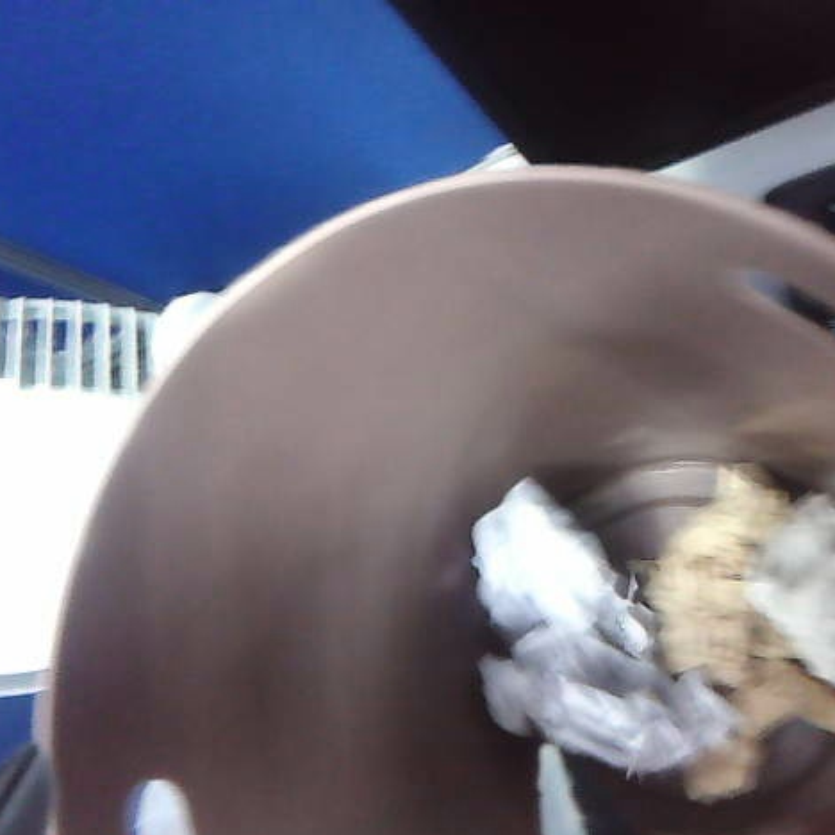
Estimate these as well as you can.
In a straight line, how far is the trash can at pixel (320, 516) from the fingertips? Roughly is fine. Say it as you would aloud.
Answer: One hundred sixty-nine millimetres.
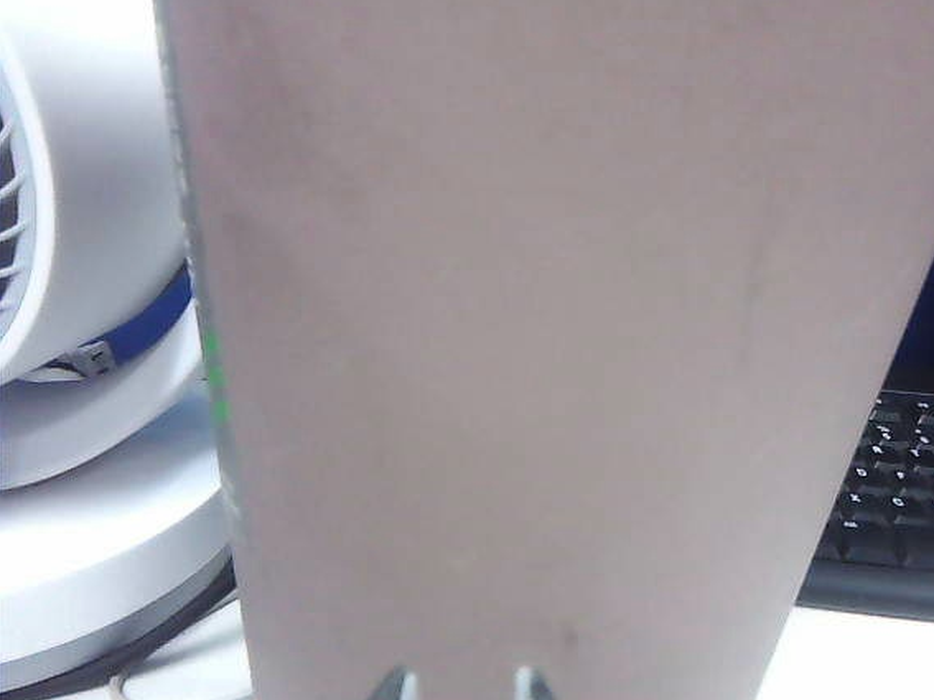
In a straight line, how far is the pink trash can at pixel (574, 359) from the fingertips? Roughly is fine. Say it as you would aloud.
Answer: Forty-nine millimetres.
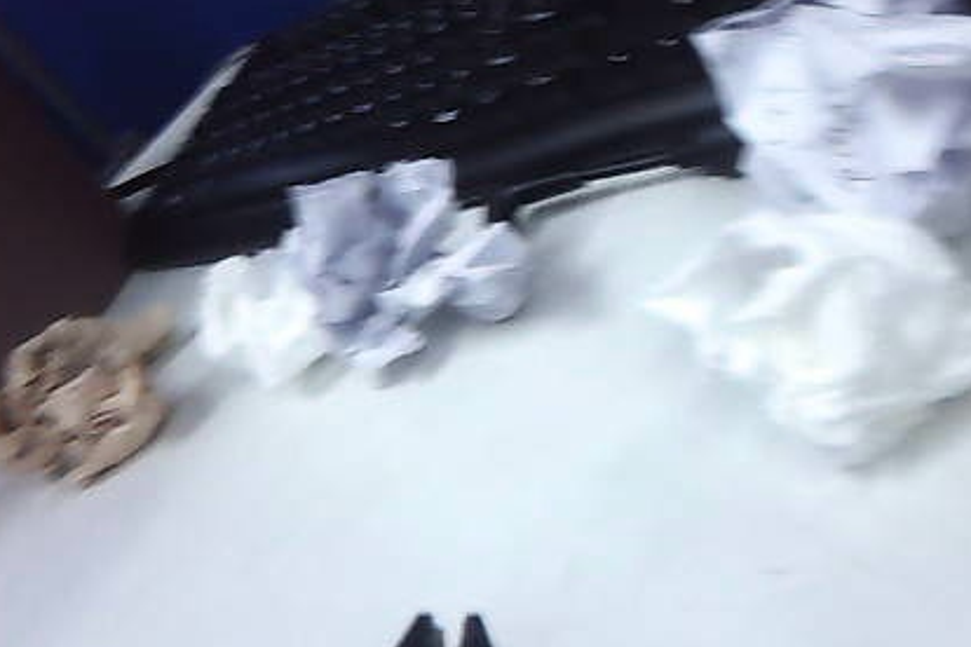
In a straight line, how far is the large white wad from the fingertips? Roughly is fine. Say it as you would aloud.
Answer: One hundred six millimetres.
